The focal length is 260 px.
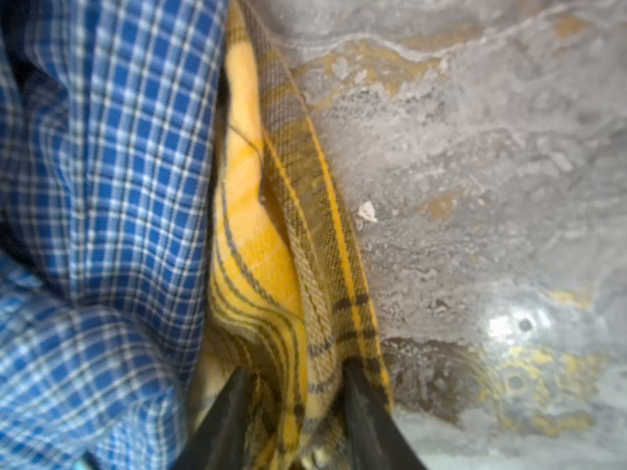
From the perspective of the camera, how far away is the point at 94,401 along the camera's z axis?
65 mm

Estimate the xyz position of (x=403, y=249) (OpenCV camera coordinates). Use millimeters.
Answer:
(28, 4, 84)

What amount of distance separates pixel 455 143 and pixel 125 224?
0.312 ft

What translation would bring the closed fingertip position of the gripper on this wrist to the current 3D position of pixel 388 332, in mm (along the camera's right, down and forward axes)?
(31, -18, -5)

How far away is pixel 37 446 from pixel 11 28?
112 mm

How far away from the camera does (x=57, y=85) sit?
67mm

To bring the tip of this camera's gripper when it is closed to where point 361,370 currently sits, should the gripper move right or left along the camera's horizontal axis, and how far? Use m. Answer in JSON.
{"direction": "right", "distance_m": 0.021}

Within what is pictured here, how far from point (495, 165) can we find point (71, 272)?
0.12 metres

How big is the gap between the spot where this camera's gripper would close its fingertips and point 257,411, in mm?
25

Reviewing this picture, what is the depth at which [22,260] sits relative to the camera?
0.07 meters

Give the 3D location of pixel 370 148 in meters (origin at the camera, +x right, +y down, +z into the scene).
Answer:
(0.017, -0.025, 0.082)

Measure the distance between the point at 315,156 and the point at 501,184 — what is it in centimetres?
5.2

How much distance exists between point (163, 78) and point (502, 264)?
0.10 metres

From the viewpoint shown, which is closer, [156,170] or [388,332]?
[156,170]

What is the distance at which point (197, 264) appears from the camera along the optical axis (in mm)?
78

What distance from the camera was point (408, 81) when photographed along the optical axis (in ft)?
0.25

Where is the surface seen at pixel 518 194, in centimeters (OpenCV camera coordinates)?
(5.4, -1.0, 7.3)

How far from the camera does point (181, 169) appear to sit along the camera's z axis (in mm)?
69

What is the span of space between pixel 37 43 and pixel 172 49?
0.04m

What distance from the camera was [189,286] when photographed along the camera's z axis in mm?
78

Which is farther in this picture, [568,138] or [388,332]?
[388,332]

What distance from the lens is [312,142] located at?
0.08m

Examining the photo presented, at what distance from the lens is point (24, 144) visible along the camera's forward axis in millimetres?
67
